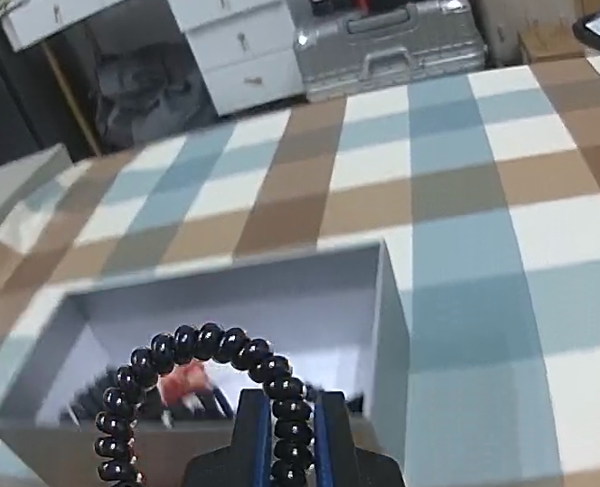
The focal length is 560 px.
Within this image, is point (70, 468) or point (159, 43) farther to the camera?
point (159, 43)

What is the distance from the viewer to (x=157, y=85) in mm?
1948

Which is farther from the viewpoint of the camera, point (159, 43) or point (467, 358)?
point (159, 43)

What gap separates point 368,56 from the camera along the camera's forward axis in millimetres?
1352

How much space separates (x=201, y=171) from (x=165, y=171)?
0.188 ft

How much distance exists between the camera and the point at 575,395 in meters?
0.216

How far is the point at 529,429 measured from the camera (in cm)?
21.1

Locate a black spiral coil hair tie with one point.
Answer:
[205,406]

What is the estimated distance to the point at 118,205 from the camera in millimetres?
539

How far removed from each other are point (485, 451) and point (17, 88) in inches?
79.91

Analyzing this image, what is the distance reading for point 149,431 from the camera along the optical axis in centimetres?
19.3

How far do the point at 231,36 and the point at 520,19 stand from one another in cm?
85.4

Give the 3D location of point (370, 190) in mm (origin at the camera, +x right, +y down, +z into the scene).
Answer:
(52, -39, 409)

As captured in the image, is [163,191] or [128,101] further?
[128,101]

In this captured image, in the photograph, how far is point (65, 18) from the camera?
1606 millimetres

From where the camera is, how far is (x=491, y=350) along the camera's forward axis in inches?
9.94

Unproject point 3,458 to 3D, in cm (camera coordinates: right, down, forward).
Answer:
(-18.3, 13.1, 29.0)

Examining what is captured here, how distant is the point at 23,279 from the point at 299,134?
0.986 feet
